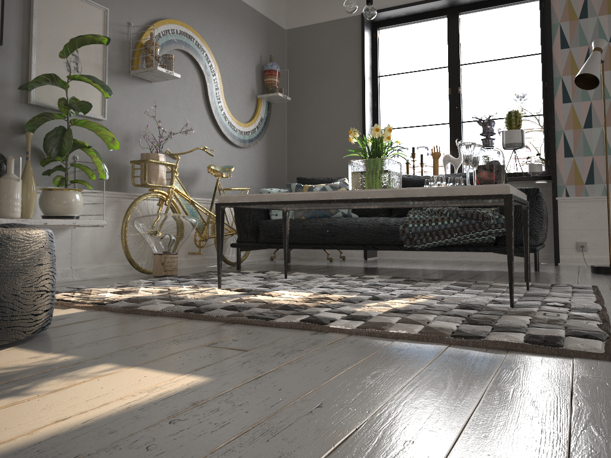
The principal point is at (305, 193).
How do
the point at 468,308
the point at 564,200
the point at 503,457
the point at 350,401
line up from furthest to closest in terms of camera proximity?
the point at 564,200
the point at 468,308
the point at 350,401
the point at 503,457

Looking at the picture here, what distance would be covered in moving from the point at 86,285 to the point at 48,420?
7.76ft

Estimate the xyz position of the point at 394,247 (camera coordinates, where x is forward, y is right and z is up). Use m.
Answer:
(3.60, 0.61, -0.37)

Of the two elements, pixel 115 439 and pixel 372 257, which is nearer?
pixel 115 439

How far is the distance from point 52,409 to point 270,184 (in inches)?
186

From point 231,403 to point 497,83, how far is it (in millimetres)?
36790

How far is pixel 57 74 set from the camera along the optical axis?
337cm

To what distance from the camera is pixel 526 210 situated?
106 inches

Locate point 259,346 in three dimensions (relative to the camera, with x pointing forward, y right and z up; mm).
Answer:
(1495, -131, -436)

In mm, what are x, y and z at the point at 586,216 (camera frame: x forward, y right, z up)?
(4568, 2434, -201)

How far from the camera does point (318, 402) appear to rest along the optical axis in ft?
3.32

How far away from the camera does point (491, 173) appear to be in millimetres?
2617

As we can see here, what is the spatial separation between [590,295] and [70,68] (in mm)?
3124

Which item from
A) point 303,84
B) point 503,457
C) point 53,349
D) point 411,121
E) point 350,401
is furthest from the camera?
point 411,121

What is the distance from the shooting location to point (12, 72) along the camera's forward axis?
312 centimetres

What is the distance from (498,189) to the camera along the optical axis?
2121 mm

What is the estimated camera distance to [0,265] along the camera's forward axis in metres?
1.44

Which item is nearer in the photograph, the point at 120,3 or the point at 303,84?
the point at 120,3

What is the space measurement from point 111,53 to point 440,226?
260 centimetres

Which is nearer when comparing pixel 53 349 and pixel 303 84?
pixel 53 349

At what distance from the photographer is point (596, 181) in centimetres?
455

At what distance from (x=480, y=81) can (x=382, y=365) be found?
36651 mm

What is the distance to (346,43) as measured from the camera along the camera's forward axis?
5730 millimetres
